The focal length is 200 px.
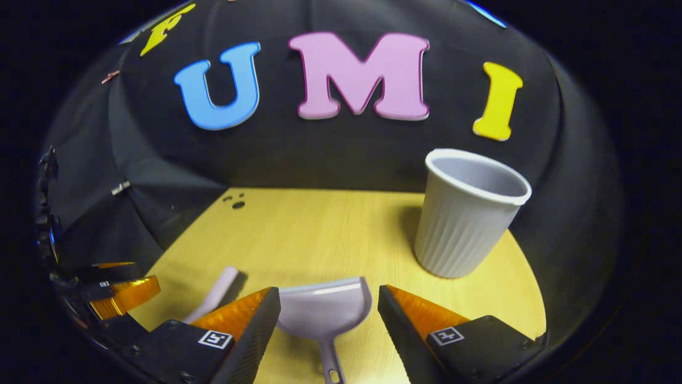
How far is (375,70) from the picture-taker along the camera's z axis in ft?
1.151

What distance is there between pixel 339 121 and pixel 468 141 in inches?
13.70

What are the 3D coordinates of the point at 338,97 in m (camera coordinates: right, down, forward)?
(-0.002, -0.248, 0.408)

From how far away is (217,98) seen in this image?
0.399 meters

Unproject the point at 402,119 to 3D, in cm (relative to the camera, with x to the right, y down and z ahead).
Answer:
(14.9, -19.8, 42.6)

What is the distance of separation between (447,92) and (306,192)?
529 mm

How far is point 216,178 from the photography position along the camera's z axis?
60.9 cm

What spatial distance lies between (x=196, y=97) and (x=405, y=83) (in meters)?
0.549

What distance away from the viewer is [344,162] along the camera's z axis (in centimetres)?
54.5

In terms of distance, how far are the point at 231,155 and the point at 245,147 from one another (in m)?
0.066

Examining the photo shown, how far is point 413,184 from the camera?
56.6 centimetres

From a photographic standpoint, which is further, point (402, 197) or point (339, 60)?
point (402, 197)

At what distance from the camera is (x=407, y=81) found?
0.359 metres

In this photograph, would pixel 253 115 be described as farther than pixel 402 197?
No

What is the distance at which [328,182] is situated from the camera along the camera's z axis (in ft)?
1.955

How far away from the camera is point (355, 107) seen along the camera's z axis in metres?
0.421
